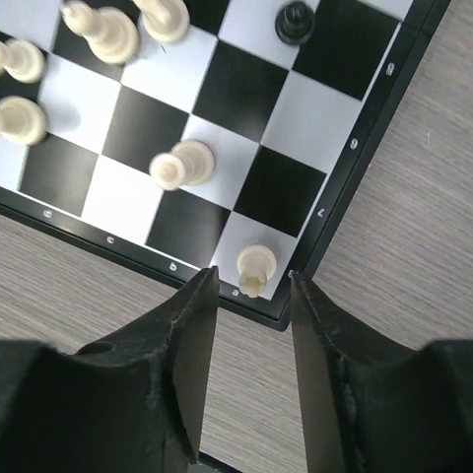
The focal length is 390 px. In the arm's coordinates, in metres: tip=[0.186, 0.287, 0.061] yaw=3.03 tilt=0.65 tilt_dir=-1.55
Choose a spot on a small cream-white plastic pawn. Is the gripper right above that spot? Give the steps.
Small cream-white plastic pawn: pixel (256, 263)
Going straight down, the gripper lands at: (253, 280)
Offset right in the image ~ 0.001 m
Offset up in the image ~ 0.003 m
Image right, in the arm's axes = (cos(yaw), sin(yaw)) = (cos(3.03), sin(3.03)) = (-0.994, 0.111)
Image up, in the arm's axes = (-sin(yaw), cos(yaw)) = (-0.111, -0.994)
Move = offset right * image right + offset up * image up = 0.001 * (-0.994, 0.111) + 0.003 * (-0.111, -0.994) = (-0.001, -0.003) m
Goal = tip + move = (0.186, 0.287) + (-0.001, -0.003) = (0.185, 0.284) m
Length of the move = sqrt((-0.001)**2 + (-0.003)**2) = 0.003 m
Lined up (within 0.02 m)? 0.003 < 0.02, so yes
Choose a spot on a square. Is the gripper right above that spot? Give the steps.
Square: pixel (241, 86)
Going straight down, the gripper lands at: (253, 280)
Offset right in the image ~ -0.007 m
Offset up in the image ~ 0.076 m
Image right, in the arm's axes = (cos(yaw), sin(yaw)) = (cos(3.03), sin(3.03)) = (-0.994, 0.111)
Image up, in the arm's axes = (-sin(yaw), cos(yaw)) = (-0.111, -0.994)
Move = offset right * image right + offset up * image up = -0.007 * (-0.994, 0.111) + 0.076 * (-0.111, -0.994) = (-0.001, -0.076) m
Goal = tip + move = (0.186, 0.287) + (-0.001, -0.076) = (0.185, 0.211) m
Length of the move = sqrt((-0.001)**2 + (-0.076)**2) = 0.076 m
Lined up (within 0.02 m)? 0.076 >= 0.02, so no
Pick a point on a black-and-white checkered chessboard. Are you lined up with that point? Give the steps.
Black-and-white checkered chessboard: pixel (292, 118)
Going straight down, the gripper lands at: (253, 280)
Offset right in the image ~ 0.013 m
Offset up in the image ~ 0.063 m
Image right, in the arm's axes = (cos(yaw), sin(yaw)) = (cos(3.03), sin(3.03)) = (-0.994, 0.111)
Image up, in the arm's axes = (-sin(yaw), cos(yaw)) = (-0.111, -0.994)
Move = offset right * image right + offset up * image up = 0.013 * (-0.994, 0.111) + 0.063 * (-0.111, -0.994) = (-0.020, -0.061) m
Goal = tip + move = (0.186, 0.287) + (-0.020, -0.061) = (0.166, 0.226) m
Length of the move = sqrt((-0.020)**2 + (-0.061)**2) = 0.064 m
Lined up (within 0.02 m)? 0.064 >= 0.02, so no
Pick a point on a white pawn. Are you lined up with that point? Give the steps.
White pawn: pixel (189, 163)
Going straight down, the gripper lands at: (253, 280)
Offset right in the image ~ -0.022 m
Offset up in the image ~ 0.046 m
Image right, in the arm's axes = (cos(yaw), sin(yaw)) = (cos(3.03), sin(3.03)) = (-0.994, 0.111)
Image up, in the arm's axes = (-sin(yaw), cos(yaw)) = (-0.111, -0.994)
Move = offset right * image right + offset up * image up = -0.022 * (-0.994, 0.111) + 0.046 * (-0.111, -0.994) = (0.017, -0.048) m
Goal = tip + move = (0.186, 0.287) + (0.017, -0.048) = (0.203, 0.239) m
Length of the move = sqrt(0.017**2 + (-0.048)**2) = 0.051 m
Lined up (within 0.02 m)? 0.051 >= 0.02, so no
